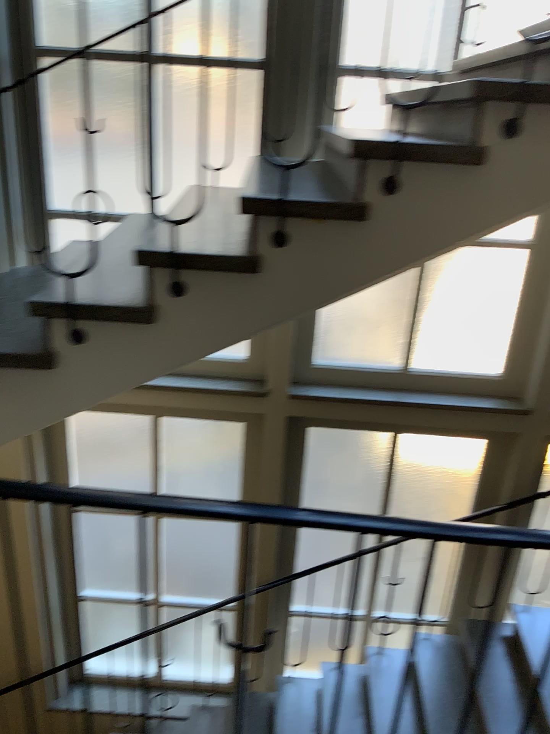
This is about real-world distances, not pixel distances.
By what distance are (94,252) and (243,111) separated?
1.70 m

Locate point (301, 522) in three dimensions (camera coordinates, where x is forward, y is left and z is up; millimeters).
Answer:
(1140, -50, -304)

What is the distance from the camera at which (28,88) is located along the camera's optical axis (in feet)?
10.7

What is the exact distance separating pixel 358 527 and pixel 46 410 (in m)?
1.16

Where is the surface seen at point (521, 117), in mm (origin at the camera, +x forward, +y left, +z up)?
(1586, -644, 628)

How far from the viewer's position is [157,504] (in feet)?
3.90

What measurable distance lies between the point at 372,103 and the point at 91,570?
386cm

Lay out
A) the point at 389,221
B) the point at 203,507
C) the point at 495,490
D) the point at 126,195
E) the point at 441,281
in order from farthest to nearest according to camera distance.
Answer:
1. the point at 495,490
2. the point at 441,281
3. the point at 126,195
4. the point at 389,221
5. the point at 203,507

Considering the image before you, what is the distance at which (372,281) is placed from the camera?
1.79 meters

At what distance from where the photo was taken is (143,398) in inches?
157

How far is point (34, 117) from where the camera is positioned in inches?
129

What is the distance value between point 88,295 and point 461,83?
121cm

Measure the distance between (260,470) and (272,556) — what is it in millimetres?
841

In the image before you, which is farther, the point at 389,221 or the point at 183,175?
the point at 183,175

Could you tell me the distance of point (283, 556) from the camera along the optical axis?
464cm

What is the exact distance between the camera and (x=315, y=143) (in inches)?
132

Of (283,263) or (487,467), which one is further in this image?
(487,467)

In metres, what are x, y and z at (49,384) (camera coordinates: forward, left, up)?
(1.88, 0.69, -0.08)

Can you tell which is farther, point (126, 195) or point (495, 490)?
point (495, 490)

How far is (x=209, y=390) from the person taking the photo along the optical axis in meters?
3.99

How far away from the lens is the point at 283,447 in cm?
408

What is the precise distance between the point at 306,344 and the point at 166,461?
1455 mm

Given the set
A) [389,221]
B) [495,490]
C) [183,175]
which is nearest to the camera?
[389,221]
